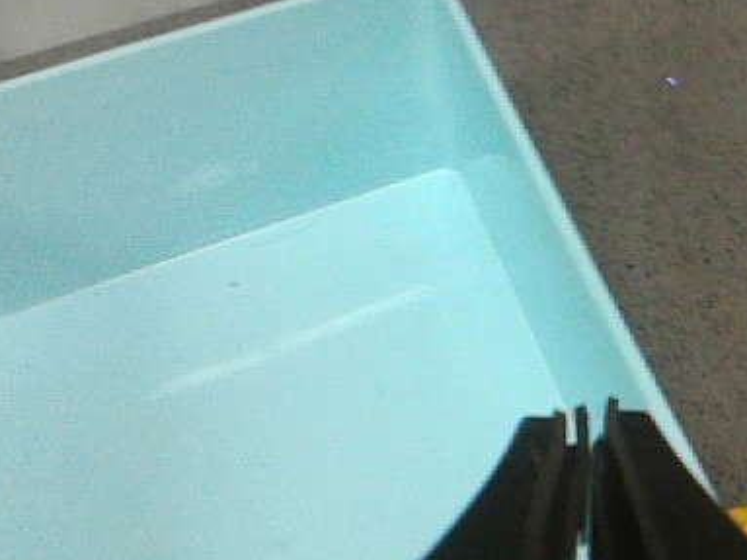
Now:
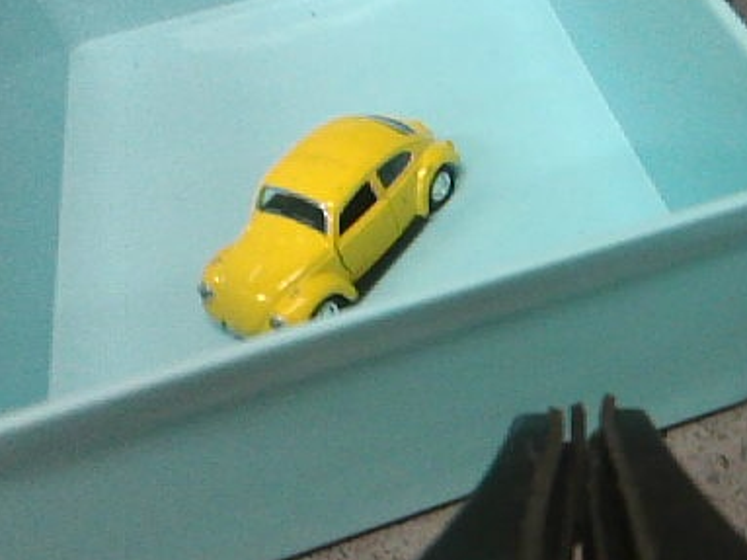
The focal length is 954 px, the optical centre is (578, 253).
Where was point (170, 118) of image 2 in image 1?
[76, 444]
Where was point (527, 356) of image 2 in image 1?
out of view
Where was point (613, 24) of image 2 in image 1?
[585, 376]
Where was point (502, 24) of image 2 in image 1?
[455, 298]
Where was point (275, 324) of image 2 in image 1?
out of view
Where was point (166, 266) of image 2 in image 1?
out of view
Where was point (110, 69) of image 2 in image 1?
[4, 366]
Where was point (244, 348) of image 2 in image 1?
out of view
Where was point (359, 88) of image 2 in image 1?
[295, 397]
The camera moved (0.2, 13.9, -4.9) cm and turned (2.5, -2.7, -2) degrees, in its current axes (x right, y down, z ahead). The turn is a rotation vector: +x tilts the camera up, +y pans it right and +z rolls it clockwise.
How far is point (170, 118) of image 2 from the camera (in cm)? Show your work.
Same point in image 1: (76, 444)
Lens distortion: small
Without the rotation = (76, 444) rotated by (-2.5, 2.7, 2) degrees = (121, 466)
Disparity in y = 466 - 118 = 348 px
Pixels from centre = 466 - 253 = 213 px
Depth = (focal length * move down - pixels from centre * move ahead) / disparity = (954 * 13.9 - 213 * (-4.9)) / 348 = (13260.6 - (-1043.7)) / 348 = 14304.3 / 348 = 41.1 cm
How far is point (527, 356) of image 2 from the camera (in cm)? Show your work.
Same point in image 1: out of view, so can't triangulate
Estimated depth: about 23.0 cm
